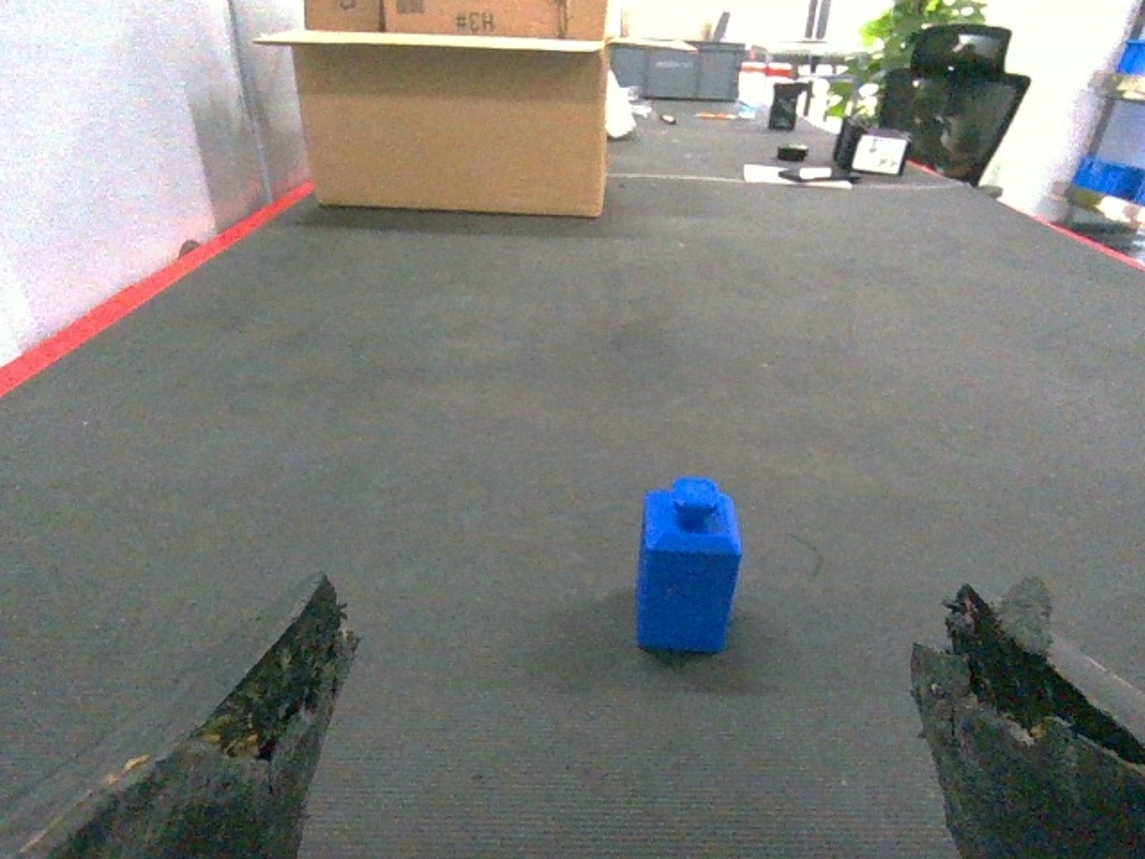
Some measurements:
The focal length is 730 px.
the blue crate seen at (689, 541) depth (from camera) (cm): 34
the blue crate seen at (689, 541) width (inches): 2
